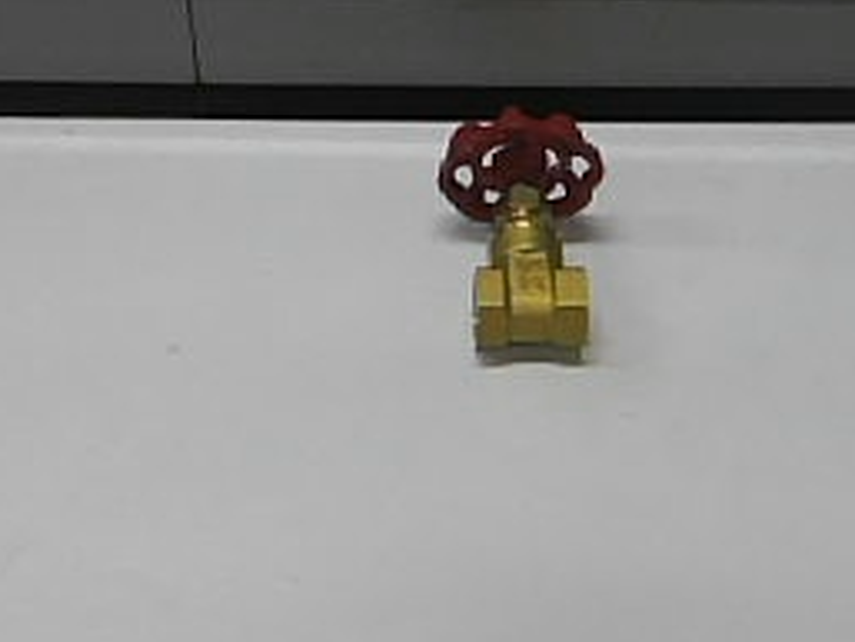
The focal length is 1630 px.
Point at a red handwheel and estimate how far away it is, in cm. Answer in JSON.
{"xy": [517, 151], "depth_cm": 51.2}
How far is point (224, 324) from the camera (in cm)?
50.0
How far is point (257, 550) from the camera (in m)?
0.438
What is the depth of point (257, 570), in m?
0.433
